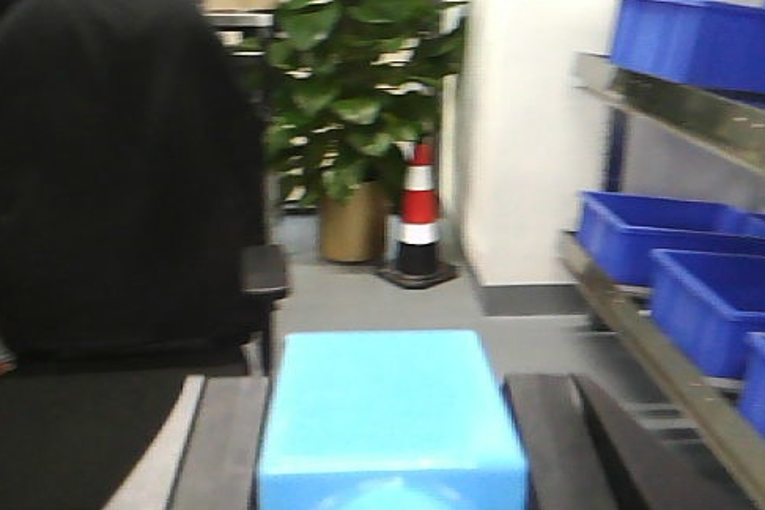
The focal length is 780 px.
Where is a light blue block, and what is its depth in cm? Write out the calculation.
Location: (392, 466)
Edge pixels: (258, 477), (526, 477)
Size in the image = 526 − 258 = 268 px
Physical size ≈ 2.9 cm
Depth = focal length × physical size / size in the image = 780 × 2.9 / 268 = 8.4 cm
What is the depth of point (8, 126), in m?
1.448
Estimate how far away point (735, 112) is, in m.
1.369
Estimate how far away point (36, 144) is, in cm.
146.1
